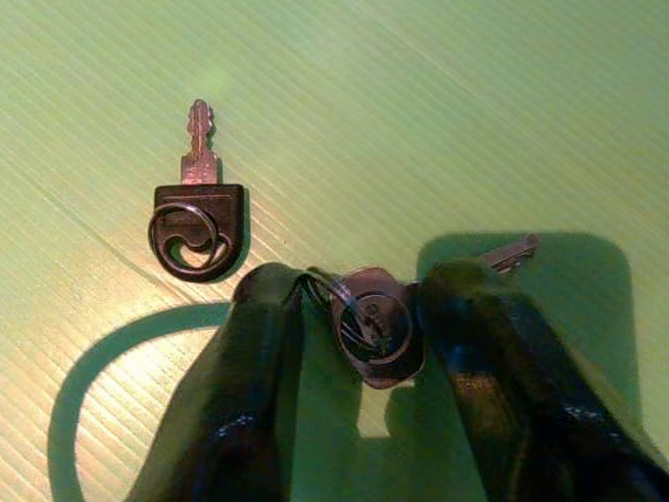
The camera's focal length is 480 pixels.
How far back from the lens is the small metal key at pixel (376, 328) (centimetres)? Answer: approx. 10.4 centimetres
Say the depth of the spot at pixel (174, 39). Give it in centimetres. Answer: approx. 13.9 centimetres
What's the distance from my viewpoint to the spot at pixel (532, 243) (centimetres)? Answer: approx. 12.2 centimetres
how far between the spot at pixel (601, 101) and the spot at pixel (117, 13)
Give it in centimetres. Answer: approx. 14.4 centimetres
